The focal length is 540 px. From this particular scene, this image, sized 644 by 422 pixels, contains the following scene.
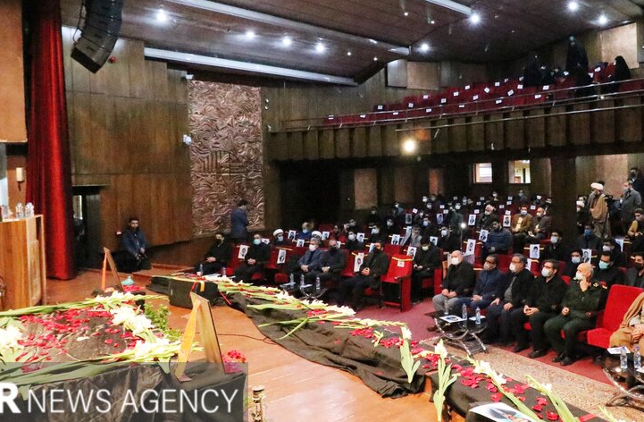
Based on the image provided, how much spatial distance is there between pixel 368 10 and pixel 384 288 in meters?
6.29

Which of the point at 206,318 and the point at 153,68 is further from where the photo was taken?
the point at 153,68

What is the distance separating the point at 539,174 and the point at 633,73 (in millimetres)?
4450

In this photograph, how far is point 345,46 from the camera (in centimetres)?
1414

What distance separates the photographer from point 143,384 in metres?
3.10

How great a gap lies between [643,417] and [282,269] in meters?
7.04

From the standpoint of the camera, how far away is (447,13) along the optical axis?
1224 centimetres

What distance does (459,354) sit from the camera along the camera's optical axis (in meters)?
5.98

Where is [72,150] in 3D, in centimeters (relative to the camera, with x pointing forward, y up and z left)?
(1170, 120, 475)

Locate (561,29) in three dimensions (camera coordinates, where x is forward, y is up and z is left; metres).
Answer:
(15.75, 5.69, -7.46)

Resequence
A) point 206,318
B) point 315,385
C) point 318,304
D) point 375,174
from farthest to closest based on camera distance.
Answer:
point 375,174, point 318,304, point 315,385, point 206,318

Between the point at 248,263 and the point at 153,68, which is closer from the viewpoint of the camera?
the point at 248,263

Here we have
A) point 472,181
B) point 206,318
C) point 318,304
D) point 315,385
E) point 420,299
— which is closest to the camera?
point 206,318

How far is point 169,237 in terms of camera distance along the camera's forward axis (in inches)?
524

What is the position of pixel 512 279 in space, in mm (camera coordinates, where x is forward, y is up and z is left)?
(6760, -893, -2490)

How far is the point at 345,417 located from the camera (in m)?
3.34

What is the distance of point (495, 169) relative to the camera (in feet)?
62.2

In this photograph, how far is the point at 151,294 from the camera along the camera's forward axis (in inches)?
265

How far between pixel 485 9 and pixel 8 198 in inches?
434

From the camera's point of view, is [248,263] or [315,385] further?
[248,263]

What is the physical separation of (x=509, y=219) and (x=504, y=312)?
5838mm

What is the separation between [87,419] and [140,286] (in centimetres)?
422

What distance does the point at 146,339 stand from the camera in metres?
3.71
